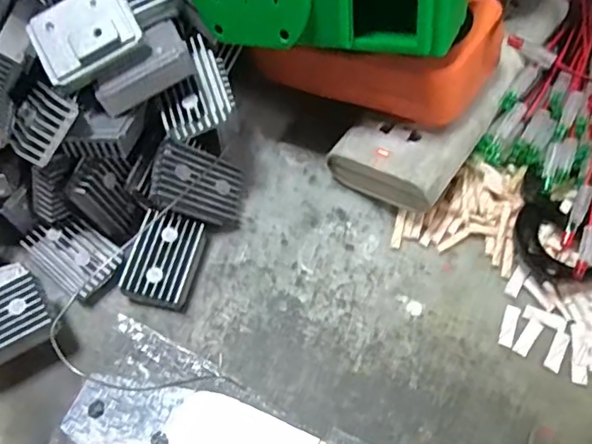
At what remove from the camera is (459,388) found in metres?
0.252

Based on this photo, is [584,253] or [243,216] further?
[243,216]

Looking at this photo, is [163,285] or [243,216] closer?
[163,285]

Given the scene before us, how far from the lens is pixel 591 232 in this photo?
0.260m

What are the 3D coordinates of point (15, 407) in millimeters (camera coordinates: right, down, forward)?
(-137, 91, 257)

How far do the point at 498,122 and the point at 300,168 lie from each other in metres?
0.108

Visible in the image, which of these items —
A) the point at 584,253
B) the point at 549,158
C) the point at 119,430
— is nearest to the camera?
the point at 119,430

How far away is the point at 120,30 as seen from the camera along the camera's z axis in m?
0.243

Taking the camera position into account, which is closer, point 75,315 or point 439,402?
point 439,402

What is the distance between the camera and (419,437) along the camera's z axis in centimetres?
24.3

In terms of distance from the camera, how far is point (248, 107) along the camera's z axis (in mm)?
330

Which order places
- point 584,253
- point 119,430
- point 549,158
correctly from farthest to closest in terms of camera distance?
point 549,158, point 584,253, point 119,430

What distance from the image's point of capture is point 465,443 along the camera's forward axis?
0.787ft

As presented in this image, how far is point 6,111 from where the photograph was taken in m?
0.257

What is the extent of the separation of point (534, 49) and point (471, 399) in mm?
184

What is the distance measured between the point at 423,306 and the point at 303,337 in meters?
0.063

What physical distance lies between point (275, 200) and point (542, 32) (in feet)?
0.561

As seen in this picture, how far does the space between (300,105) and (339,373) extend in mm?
156

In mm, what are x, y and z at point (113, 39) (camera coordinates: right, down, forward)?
(-78, -77, 244)

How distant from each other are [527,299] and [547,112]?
0.328ft

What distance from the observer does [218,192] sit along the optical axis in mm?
287

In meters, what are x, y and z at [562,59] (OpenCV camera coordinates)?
(0.144, -0.086, 0.301)

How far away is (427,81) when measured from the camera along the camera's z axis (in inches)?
9.97
